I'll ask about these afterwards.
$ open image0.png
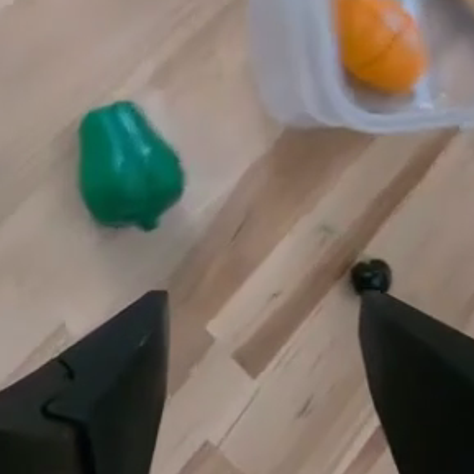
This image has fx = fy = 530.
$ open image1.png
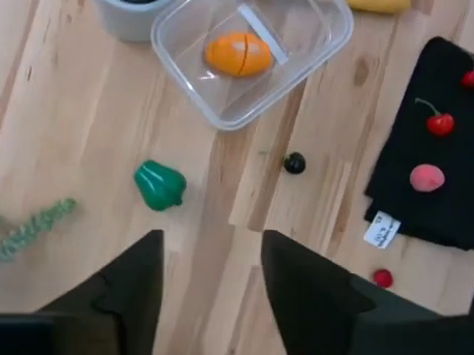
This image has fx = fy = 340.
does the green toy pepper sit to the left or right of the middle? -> left
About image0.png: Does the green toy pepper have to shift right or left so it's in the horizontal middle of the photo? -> right
